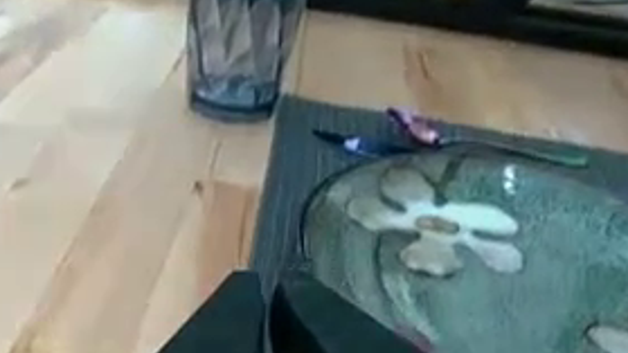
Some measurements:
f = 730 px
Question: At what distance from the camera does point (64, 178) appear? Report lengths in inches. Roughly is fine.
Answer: 15

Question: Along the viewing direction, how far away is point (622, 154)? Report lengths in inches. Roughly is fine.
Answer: 21

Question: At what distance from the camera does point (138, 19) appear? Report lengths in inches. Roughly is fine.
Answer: 24

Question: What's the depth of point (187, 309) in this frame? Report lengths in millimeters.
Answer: 305

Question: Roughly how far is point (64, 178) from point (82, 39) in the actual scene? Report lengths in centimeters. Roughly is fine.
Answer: 21

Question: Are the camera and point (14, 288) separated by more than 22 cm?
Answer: Yes.

